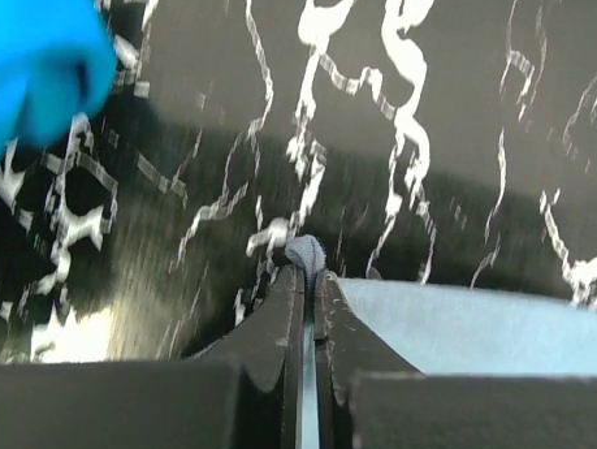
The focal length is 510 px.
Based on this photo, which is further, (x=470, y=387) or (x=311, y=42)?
(x=311, y=42)

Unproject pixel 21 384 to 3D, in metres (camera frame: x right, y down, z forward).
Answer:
(-0.019, 0.011, 0.035)

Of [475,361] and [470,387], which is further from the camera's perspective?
[475,361]

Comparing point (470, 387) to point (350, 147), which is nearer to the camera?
point (470, 387)

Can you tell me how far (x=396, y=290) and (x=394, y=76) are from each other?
0.337 feet

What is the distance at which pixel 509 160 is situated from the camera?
250mm

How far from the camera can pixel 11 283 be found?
21.5cm

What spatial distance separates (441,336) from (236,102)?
147 millimetres

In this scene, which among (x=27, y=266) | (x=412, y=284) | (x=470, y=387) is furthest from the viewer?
(x=412, y=284)

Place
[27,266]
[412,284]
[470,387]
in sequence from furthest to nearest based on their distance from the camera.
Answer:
[412,284] → [27,266] → [470,387]

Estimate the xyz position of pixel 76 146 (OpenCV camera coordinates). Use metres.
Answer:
(-0.095, -0.033, 0.219)

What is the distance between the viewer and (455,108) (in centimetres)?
24.6

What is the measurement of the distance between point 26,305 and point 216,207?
89mm

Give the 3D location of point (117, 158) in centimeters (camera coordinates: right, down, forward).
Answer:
(-7.8, -2.9, 22.2)

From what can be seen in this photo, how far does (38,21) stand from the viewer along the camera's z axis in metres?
0.107

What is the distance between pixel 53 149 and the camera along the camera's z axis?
218mm

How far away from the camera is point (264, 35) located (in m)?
0.231

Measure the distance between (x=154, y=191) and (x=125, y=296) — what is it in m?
0.047

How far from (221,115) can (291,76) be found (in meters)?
0.037

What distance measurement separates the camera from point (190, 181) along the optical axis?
0.227m

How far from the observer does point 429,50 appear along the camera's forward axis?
244 mm

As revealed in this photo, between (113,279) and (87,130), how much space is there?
2.55 inches

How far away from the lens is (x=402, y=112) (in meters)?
0.242
